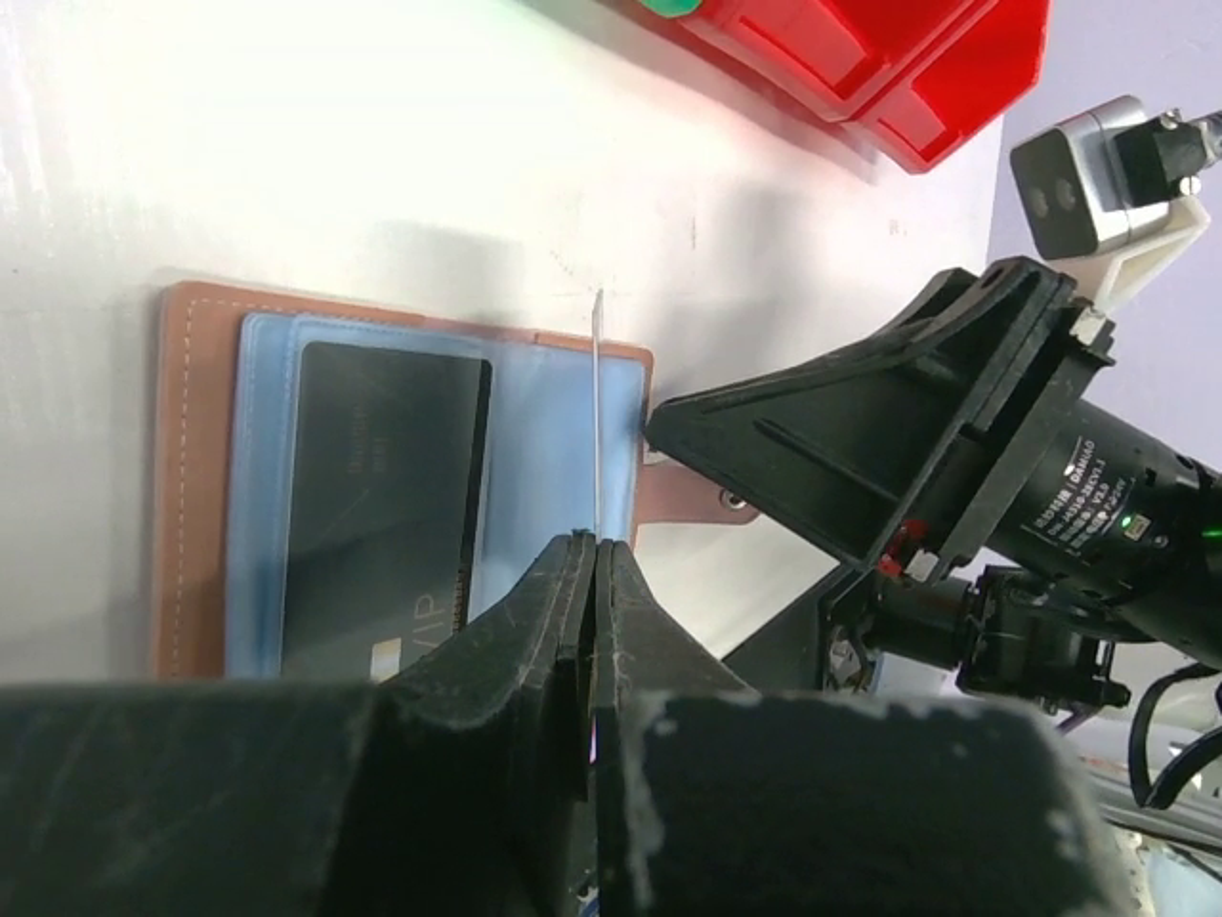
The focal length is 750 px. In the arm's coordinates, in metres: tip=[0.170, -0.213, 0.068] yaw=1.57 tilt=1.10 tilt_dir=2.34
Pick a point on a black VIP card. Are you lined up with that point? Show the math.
Black VIP card: at (392, 421)
Where the gripper would land if it went straight down: (408, 499)
Error right in the image ≈ -0.003 m
Error up in the image ≈ 0.020 m
Image right, in the arm's axes = (cos(yaw), sin(yaw)) = (cos(1.57), sin(1.57)) = (0.001, 1.000)
Image up, in the arm's axes = (-sin(yaw), cos(yaw)) = (-1.000, 0.001)
Move = error right * image right + error up * image up = -0.003 * (0.001, 1.000) + 0.020 * (-1.000, 0.001) = (-0.020, -0.003) m
Goal = tip + move = (0.170, -0.213) + (-0.020, -0.003) = (0.150, -0.216) m
Length of the move = sqrt((-0.020)^2 + (-0.003)^2) = 0.02022 m
Lined up (within 0.02 m)? 0.02022 >= 0.02, so no
